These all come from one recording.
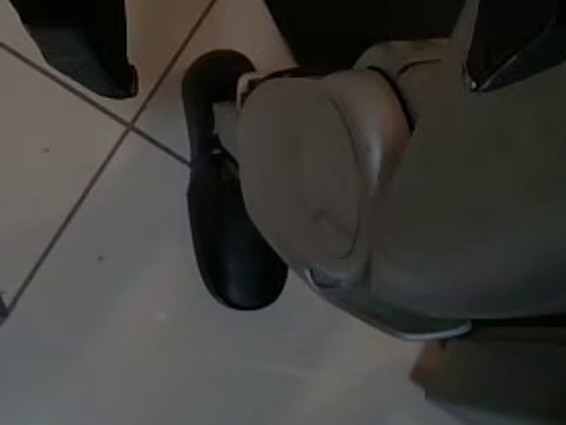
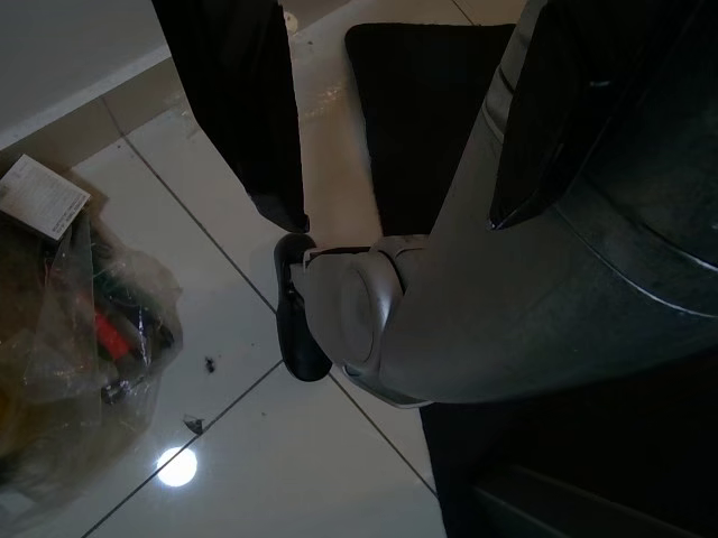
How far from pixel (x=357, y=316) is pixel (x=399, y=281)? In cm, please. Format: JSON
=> {"estimate_cm": 4.0}
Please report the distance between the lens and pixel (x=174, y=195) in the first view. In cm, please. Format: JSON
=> {"estimate_cm": 60.3}
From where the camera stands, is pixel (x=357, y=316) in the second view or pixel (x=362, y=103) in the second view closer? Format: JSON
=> {"estimate": "pixel (x=357, y=316) in the second view"}
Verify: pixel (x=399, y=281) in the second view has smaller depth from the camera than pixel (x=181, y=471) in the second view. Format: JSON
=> {"estimate": true}
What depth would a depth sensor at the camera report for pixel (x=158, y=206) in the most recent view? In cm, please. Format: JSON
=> {"estimate_cm": 54.9}
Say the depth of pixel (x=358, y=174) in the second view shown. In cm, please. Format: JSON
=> {"estimate_cm": 64.7}
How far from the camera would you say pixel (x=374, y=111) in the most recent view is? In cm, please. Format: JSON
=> {"estimate_cm": 66.3}
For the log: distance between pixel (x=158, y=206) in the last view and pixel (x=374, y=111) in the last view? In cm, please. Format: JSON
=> {"estimate_cm": 33.8}
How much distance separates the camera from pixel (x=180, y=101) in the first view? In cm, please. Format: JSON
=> {"estimate_cm": 61.7}
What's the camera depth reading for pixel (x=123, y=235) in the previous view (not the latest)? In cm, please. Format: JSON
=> {"estimate_cm": 58.8}
